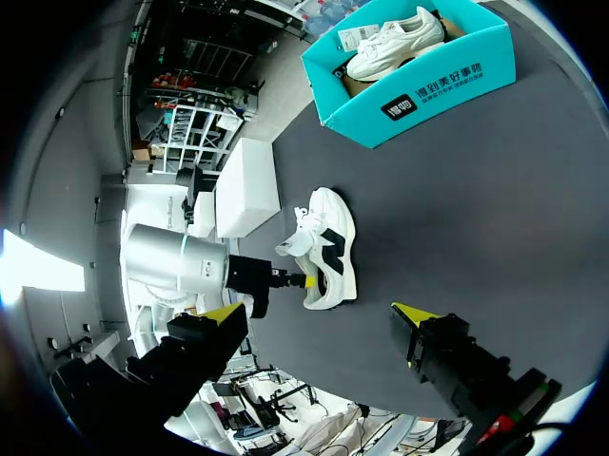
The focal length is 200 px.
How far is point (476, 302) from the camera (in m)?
0.256
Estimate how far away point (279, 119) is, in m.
2.204
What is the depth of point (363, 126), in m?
0.334
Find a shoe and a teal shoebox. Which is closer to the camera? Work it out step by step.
Shoe: pixel (320, 244), depth ≈ 43.0 cm
Teal shoebox: pixel (402, 104), depth ≈ 27.5 cm
Depths: 27.5 < 43.0
Closer to the camera: teal shoebox
